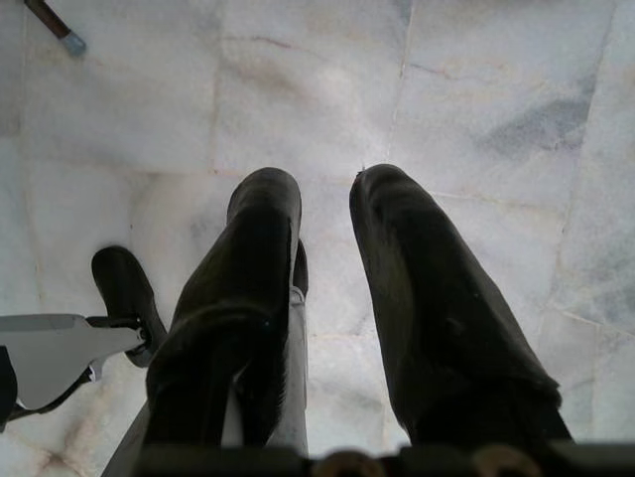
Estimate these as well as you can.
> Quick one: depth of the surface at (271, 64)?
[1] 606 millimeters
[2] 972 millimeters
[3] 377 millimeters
[1] 606 millimeters
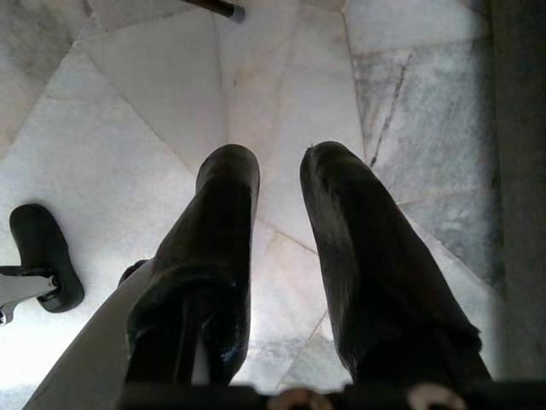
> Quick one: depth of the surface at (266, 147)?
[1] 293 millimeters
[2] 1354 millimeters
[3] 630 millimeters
[3] 630 millimeters
